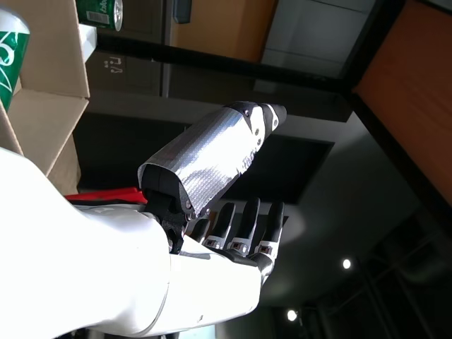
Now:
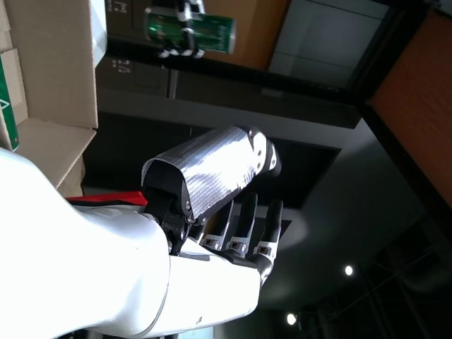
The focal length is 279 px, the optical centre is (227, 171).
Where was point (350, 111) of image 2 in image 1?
[342, 106]
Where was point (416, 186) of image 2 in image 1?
[400, 166]
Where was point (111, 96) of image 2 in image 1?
[104, 97]
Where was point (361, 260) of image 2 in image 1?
[359, 254]
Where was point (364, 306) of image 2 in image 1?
[363, 299]
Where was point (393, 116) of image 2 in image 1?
[378, 101]
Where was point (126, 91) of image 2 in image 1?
[119, 91]
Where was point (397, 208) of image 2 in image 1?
[392, 200]
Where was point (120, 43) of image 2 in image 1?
[110, 38]
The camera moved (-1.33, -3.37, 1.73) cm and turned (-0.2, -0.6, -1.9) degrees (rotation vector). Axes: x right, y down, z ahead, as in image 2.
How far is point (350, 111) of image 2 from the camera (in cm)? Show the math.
Same point in image 1: (342, 106)
Lens distortion: small
Without the rotation = (342, 106) rotated by (0.2, 0.6, 1.9) degrees = (348, 109)
Disparity in x = 348 - 350 = -2 px, too small to triangulate
Depth by eye ~ 255.2 cm
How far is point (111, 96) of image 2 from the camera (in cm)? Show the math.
Same point in image 1: (104, 97)
Lens distortion: small
Without the rotation = (104, 97) rotated by (0.2, 0.6, 1.9) degrees = (110, 92)
Disparity in y = 92 - 96 = -4 px, too small to triangulate
Depth by eye ~ 222.3 cm
